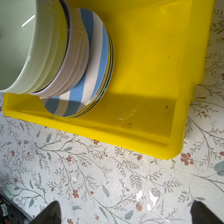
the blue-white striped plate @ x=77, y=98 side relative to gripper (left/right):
left
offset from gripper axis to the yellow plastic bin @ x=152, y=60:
1.9 inches to the right, 2.3 inches up
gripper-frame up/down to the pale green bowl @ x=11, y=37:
3.6 inches up
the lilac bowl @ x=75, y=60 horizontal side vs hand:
left
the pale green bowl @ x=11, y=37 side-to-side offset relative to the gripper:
7.4 inches to the left
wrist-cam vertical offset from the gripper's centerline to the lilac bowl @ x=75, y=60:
2.4 inches up
